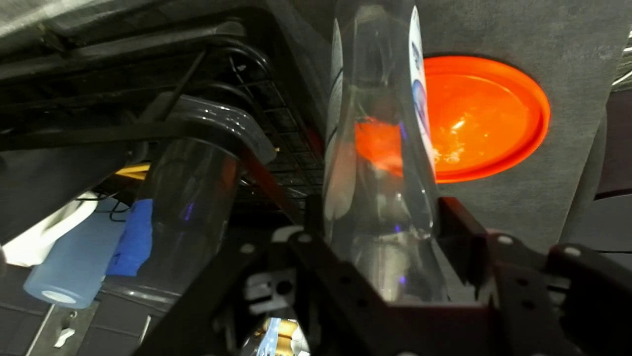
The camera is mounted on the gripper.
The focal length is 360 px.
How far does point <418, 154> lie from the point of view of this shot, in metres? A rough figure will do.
roughly 0.16 metres
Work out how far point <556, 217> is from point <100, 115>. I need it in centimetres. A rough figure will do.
roughly 47 centimetres
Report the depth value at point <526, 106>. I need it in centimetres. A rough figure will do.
roughly 28 centimetres
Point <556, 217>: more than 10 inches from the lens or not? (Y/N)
Y
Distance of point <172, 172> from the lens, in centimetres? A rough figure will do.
roughly 24 centimetres
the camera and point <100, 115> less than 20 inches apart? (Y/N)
Y
